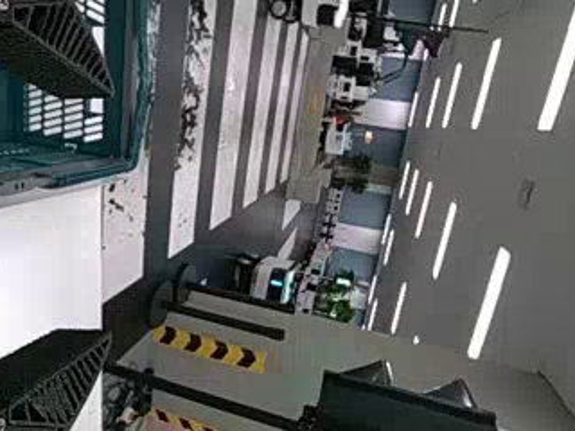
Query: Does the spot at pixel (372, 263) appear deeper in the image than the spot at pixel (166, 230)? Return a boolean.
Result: True
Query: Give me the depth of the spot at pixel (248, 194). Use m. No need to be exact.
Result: 4.4
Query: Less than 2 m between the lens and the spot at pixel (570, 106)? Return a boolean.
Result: False
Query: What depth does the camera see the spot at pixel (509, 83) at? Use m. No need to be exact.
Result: 4.9
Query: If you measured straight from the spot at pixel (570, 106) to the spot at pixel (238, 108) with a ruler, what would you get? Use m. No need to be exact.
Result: 2.8
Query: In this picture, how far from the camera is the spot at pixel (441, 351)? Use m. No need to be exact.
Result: 3.0
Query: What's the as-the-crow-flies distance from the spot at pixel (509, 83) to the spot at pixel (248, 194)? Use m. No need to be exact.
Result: 3.4
